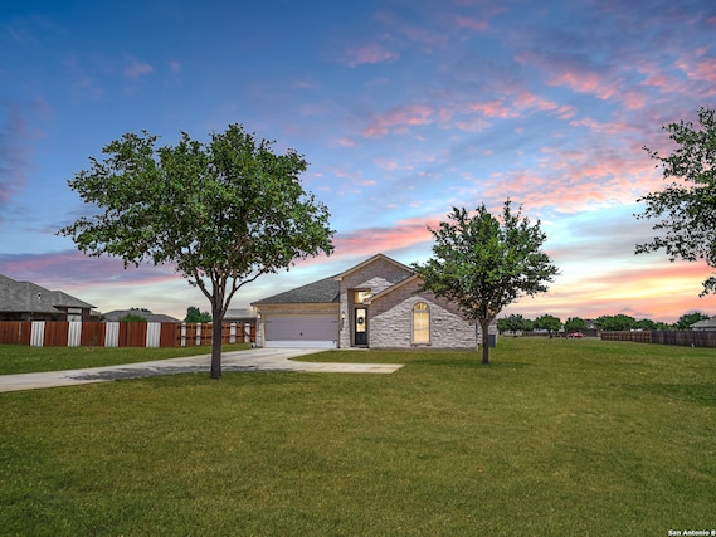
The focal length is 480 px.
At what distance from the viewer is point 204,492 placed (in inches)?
262

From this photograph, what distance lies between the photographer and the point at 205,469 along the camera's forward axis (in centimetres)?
752

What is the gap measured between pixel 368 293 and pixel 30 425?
26.6 m

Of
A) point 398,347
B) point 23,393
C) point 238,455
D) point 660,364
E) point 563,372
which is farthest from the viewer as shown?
point 398,347

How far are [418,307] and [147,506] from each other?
1072 inches

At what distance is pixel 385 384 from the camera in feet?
51.9

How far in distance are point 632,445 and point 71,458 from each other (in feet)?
32.3

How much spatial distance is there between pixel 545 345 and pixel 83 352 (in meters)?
37.5

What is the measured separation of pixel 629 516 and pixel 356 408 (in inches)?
276

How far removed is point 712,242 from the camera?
16304mm

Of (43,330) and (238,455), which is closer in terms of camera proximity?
(238,455)

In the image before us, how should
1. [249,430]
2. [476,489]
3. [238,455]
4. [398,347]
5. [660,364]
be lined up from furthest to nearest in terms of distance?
[398,347] → [660,364] → [249,430] → [238,455] → [476,489]

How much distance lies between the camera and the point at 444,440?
9145 millimetres

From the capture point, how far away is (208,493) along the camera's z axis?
261 inches

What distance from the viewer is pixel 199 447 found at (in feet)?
28.4

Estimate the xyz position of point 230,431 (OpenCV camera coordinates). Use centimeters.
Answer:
(-252, 325, 964)

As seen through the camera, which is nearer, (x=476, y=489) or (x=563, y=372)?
(x=476, y=489)

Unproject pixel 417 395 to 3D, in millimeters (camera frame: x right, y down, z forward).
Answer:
(1722, 3692, 13903)

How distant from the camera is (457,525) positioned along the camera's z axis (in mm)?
5613

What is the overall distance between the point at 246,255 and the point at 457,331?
18631 millimetres

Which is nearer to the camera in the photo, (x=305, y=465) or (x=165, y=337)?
(x=305, y=465)

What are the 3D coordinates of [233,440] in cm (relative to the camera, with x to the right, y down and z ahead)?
(-232, 322, 904)

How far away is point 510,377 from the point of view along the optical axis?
18.0m
